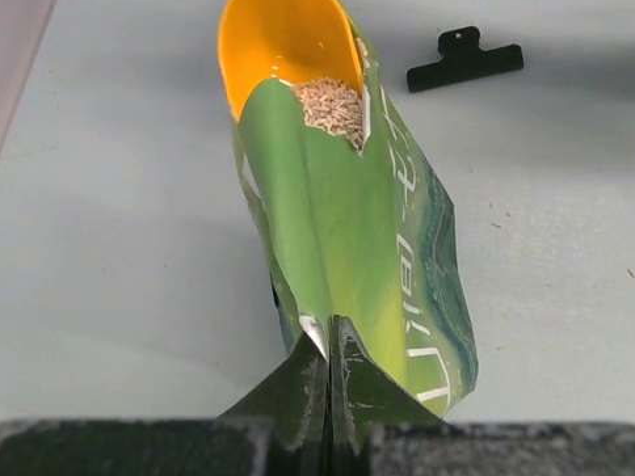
viewer distance to pixel <185, 72>: 20.9 inches.
line length pixel <185, 72> to pixel <377, 232>: 16.0 inches.
real distance pixel <125, 269> to pixel <245, 248>: 4.8 inches.
pixel <377, 232> depth value: 7.7 inches.
pixel <91, 241> range from camera: 20.0 inches.
camera proximity pixel <125, 12> vs pixel <245, 248>: Pixel <245, 248>.
camera depth of pixel <125, 269>: 19.3 inches.
pixel <125, 12> → pixel <91, 241> length: 10.2 inches.
